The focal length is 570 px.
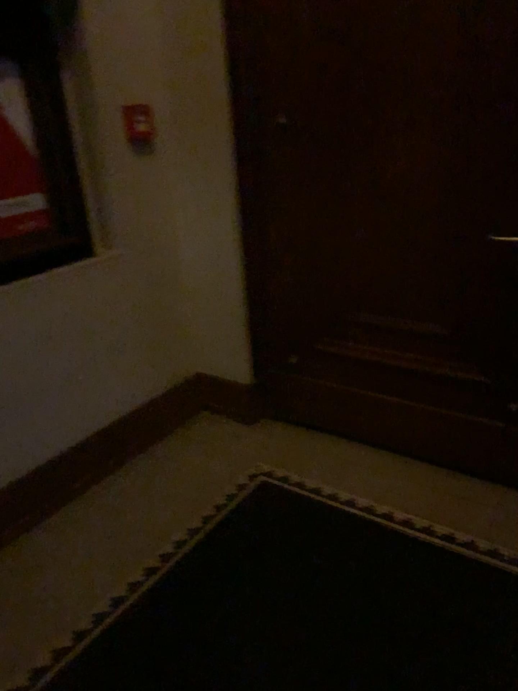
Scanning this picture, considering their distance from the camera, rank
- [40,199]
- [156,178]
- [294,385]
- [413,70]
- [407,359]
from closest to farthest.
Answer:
[413,70] → [40,199] → [407,359] → [156,178] → [294,385]

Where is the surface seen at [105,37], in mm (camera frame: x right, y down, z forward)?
(-613, -1205, 2297)

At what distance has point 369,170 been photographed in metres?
2.25

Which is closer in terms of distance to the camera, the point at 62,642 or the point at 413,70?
the point at 62,642

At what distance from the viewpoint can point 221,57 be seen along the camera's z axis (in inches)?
94.1

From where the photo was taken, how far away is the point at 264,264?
107 inches

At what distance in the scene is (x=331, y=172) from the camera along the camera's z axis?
7.68ft

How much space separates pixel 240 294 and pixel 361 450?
934 mm

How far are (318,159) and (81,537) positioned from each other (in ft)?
5.86

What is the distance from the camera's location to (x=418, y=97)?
2049mm

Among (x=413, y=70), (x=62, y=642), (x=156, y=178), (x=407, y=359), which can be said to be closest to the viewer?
(x=62, y=642)

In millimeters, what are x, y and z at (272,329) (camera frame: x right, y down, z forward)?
(72, -42, 2820)

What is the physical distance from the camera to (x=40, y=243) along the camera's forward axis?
224cm

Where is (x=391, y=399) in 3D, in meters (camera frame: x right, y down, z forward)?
(0.59, 0.27, 2.55)

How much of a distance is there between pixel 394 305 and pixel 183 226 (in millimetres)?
1080

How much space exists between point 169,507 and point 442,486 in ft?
3.74

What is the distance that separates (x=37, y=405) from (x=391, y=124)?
1.76 metres

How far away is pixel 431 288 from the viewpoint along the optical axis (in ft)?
7.48

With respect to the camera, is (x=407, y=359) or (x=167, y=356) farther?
(x=167, y=356)

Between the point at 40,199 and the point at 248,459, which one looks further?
the point at 248,459

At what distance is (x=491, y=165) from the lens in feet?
6.49

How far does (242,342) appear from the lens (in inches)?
113

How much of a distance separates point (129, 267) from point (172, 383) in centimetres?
69
